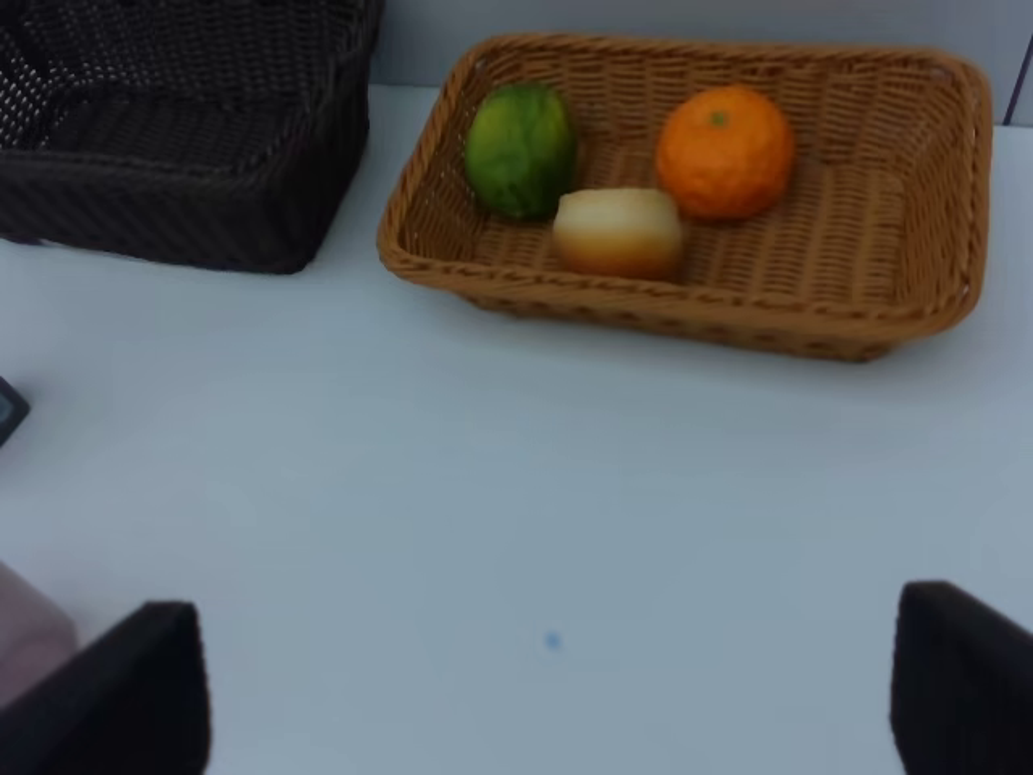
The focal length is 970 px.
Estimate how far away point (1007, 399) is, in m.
0.477
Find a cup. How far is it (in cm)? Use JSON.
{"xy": [25, 622], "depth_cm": 43.2}
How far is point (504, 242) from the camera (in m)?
0.570
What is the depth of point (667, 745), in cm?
40.3
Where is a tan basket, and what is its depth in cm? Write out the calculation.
Location: (680, 312)
Opposite edges: (396, 185), (990, 208)
Size in the image = sqrt((990 - 396)^2 + (208 - 185)^2) = 594 px
Physical size ≈ 29.7 cm
Depth = focal length * physical size / size in the image = 970 * 29.7 / 594 = 48.5 cm
